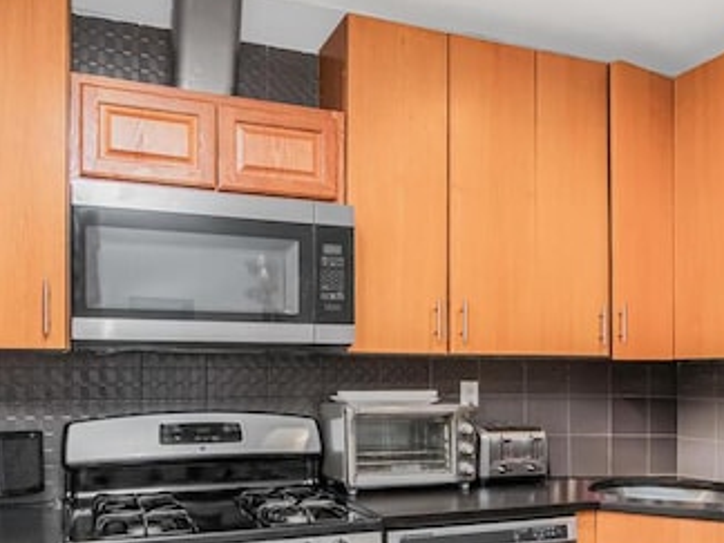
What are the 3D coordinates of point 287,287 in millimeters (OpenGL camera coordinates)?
(-215, -52, -2201)

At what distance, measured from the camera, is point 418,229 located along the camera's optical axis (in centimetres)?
239

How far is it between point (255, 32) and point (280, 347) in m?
1.06

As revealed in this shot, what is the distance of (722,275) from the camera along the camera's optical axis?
2436mm

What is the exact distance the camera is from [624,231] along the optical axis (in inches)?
103

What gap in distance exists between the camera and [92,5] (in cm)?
239

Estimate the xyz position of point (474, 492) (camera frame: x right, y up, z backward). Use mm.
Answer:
(358, -702, -2293)

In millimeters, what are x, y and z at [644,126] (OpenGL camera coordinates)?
(996, 500, -2682)

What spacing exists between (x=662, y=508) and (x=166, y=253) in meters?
1.61

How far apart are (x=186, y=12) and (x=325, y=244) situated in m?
0.76

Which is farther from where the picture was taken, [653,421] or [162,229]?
[653,421]

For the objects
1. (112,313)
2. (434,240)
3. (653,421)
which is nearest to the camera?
(112,313)

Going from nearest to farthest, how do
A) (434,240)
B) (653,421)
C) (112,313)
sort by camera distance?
(112,313)
(434,240)
(653,421)

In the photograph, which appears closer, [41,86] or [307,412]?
[41,86]

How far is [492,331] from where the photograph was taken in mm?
2438

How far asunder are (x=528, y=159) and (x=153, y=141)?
3.93 feet

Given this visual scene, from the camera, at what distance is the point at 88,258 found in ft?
6.67

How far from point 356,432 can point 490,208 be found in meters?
0.85

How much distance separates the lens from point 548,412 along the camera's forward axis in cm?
282

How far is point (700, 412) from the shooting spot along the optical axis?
9.25ft

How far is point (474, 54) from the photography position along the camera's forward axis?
8.27 feet

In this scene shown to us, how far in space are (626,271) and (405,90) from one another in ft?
3.21
